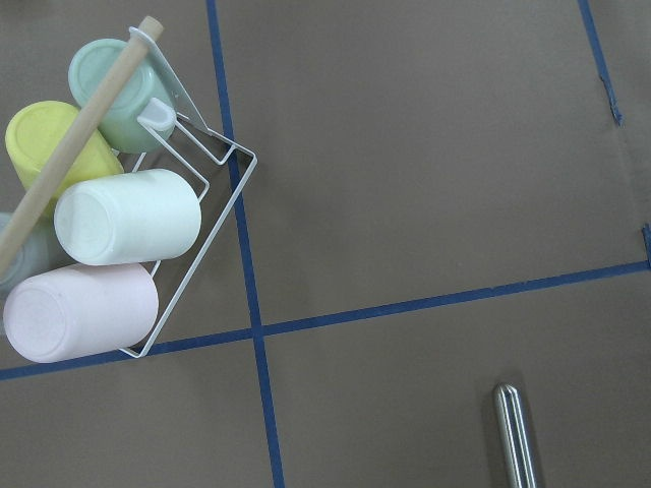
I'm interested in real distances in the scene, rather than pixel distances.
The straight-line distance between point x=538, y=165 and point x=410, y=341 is 223 mm.
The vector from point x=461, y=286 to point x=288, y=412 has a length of 207 mm.
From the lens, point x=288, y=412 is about 448 mm away.
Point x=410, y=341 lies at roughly 458 mm from the camera.
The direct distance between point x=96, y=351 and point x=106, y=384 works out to 142 mm.
